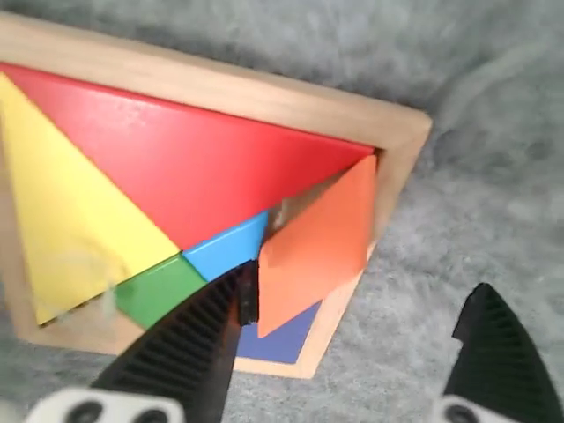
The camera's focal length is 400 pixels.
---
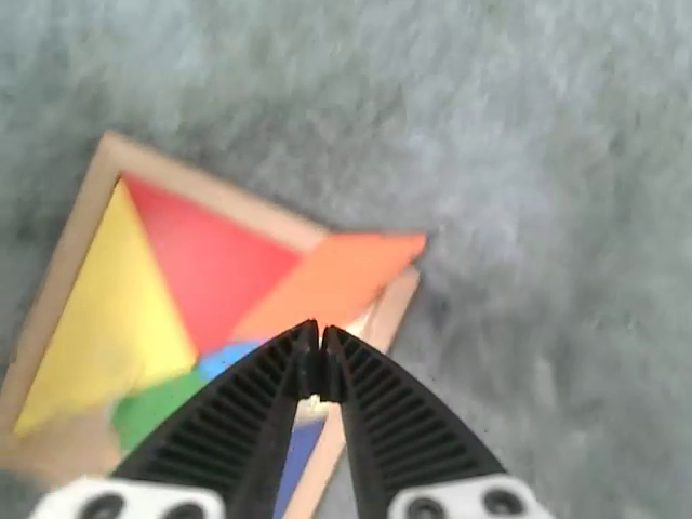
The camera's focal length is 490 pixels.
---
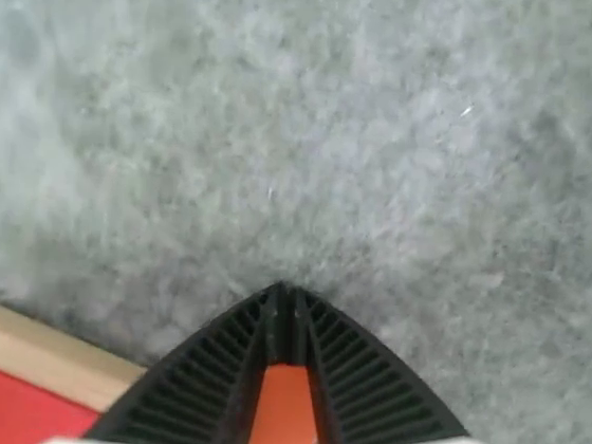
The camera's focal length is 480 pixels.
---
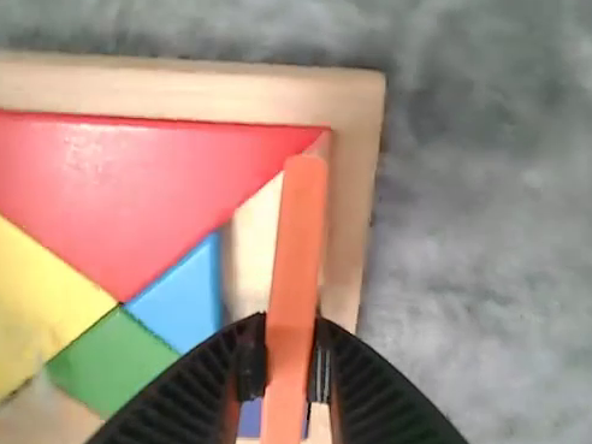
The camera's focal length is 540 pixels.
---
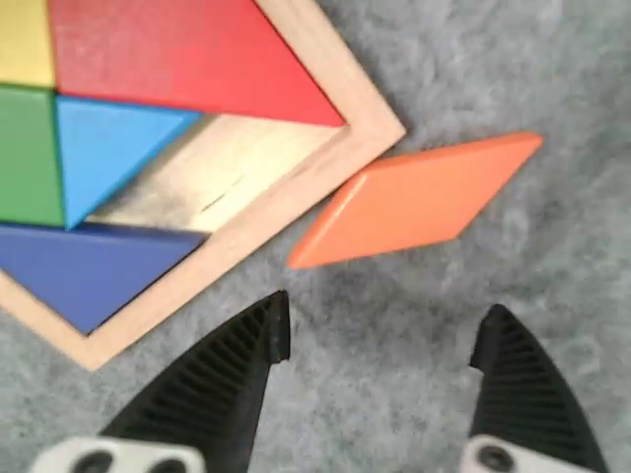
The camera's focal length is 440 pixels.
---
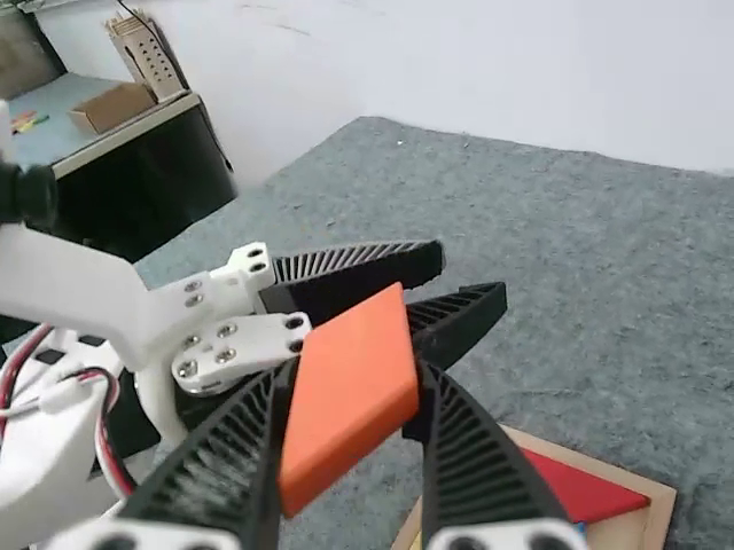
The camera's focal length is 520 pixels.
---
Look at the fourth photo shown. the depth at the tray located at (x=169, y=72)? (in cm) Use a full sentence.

In camera coordinates, the tray located at (x=169, y=72) has a depth of 11.3 cm.

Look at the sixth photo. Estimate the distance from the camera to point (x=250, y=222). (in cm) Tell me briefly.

The range from the camera to point (x=250, y=222) is 67.6 cm.

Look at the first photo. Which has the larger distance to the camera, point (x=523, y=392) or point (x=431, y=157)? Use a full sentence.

Of point (x=523, y=392) and point (x=431, y=157), the one farther from the camera is point (x=431, y=157).

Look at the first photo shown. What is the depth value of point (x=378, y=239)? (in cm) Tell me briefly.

The camera sees point (x=378, y=239) at a depth of 14.1 cm.

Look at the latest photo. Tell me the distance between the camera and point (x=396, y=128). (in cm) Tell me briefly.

The camera is separated from point (x=396, y=128) by 73.9 cm.

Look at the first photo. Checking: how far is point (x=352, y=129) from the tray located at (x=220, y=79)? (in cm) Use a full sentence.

distance from point (x=352, y=129) to the tray located at (x=220, y=79) is roughly 3.6 cm

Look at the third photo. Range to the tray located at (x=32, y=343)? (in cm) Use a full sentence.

The range from the camera to the tray located at (x=32, y=343) is 11.5 cm.

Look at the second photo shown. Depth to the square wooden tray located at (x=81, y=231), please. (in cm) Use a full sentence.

The square wooden tray located at (x=81, y=231) sits 17.8 cm from the camera.

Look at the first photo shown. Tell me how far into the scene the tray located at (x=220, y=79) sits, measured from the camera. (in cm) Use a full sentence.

In camera coordinates, the tray located at (x=220, y=79) has a depth of 9.9 cm.

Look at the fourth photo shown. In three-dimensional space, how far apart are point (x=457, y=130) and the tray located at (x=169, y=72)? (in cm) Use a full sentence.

Measured point to point, point (x=457, y=130) and the tray located at (x=169, y=72) are 6.5 cm apart.

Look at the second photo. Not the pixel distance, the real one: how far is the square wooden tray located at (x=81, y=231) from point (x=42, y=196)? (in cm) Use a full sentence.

Measured in 3D, the distance from the square wooden tray located at (x=81, y=231) to point (x=42, y=196) is 1.9 cm.

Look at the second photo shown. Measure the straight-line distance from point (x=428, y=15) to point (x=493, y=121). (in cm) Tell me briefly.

The 3D distance between point (x=428, y=15) and point (x=493, y=121) comes to 4.6 cm.

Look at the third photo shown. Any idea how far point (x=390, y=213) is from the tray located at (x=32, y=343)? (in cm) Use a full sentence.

Point (x=390, y=213) and the tray located at (x=32, y=343) sit about 8.9 cm from each other.

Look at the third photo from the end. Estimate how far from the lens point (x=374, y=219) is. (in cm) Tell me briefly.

The depth of point (x=374, y=219) is 13.8 cm.

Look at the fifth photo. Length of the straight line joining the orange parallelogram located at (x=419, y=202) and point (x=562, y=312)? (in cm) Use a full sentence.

From the orange parallelogram located at (x=419, y=202) to point (x=562, y=312) it is 7.0 cm.

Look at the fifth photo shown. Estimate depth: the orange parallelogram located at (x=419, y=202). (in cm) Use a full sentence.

The distance between the lens and the orange parallelogram located at (x=419, y=202) is 12.3 cm.

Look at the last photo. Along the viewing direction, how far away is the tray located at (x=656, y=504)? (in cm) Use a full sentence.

The camera is separated from the tray located at (x=656, y=504) by 29.2 cm.

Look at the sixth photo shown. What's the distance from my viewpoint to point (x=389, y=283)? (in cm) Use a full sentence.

Seen from the camera, point (x=389, y=283) lies at a depth of 19.2 cm.

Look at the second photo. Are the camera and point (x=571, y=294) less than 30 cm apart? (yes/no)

yes

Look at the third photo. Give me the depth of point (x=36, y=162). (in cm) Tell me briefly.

In camera coordinates, point (x=36, y=162) has a depth of 11.0 cm.

